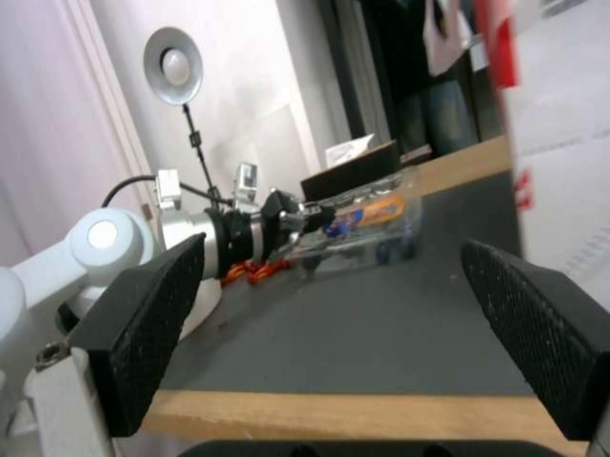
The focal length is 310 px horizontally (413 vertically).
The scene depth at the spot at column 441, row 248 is 37.5 centimeters.
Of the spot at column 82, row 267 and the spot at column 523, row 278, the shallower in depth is the spot at column 523, row 278.
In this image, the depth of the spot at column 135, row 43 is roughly 107.7 centimeters.
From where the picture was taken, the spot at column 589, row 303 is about 7.8 centimeters away.
